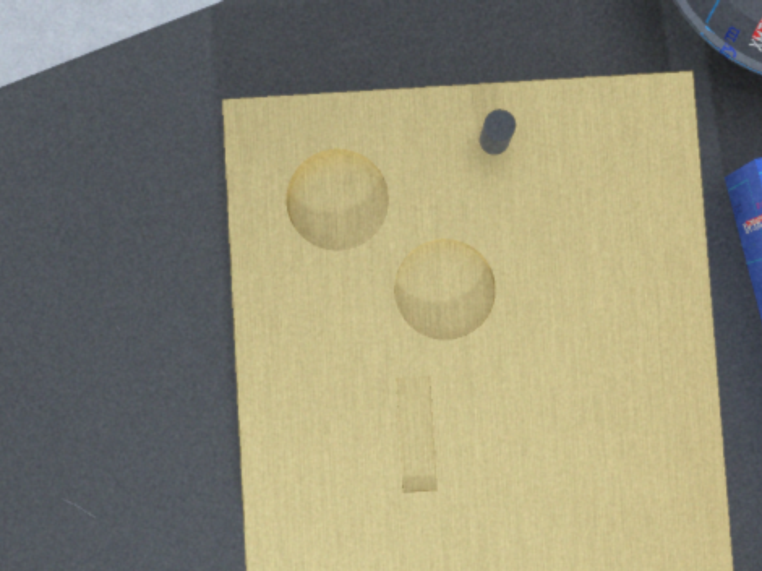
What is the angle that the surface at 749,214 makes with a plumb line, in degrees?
0

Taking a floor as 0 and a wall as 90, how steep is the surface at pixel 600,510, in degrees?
0

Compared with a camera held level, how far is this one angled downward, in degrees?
85

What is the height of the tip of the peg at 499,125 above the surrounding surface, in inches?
1

